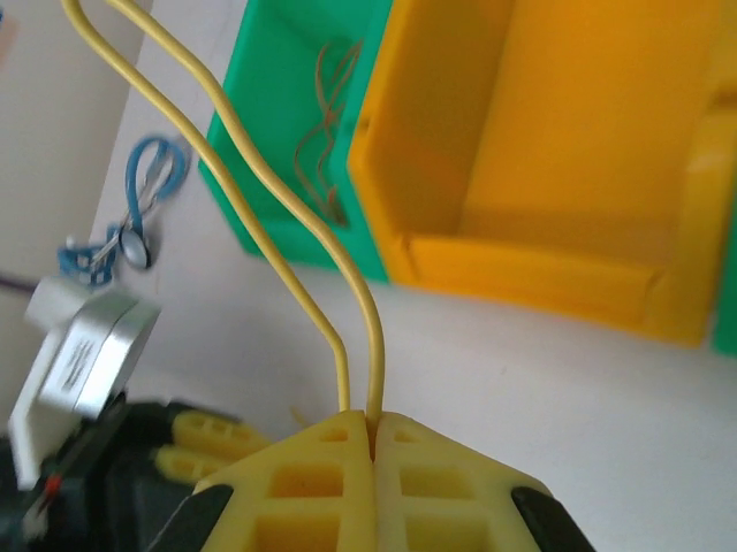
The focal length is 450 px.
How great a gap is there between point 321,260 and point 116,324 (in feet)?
0.340

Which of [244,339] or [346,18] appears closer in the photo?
[346,18]

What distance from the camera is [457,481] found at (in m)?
0.071

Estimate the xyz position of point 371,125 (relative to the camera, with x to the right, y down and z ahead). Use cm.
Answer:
(0.2, -5.8, 17.5)

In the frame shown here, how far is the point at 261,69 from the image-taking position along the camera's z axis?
0.268m

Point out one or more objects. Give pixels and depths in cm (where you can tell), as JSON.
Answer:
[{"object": "orange bin", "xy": [553, 265], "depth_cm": 15.4}, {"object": "green bin", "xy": [278, 69], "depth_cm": 27.5}, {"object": "looped wire", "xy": [301, 211]}]

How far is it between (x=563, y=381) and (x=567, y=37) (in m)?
0.162

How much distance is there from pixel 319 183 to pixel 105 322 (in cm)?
16.5

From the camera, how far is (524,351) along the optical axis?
0.658 feet

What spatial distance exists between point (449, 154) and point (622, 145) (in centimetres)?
7.3

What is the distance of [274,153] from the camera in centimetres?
28.3

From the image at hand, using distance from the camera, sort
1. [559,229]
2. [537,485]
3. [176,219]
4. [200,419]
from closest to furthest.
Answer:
[537,485], [559,229], [200,419], [176,219]

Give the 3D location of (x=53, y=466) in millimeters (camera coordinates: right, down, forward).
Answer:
(-123, 75, 176)

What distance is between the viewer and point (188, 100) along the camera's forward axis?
0.463 meters

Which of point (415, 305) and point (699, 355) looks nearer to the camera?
point (699, 355)

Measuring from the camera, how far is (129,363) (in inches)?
7.42

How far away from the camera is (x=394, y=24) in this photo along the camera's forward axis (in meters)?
0.180

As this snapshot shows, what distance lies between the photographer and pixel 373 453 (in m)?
0.075
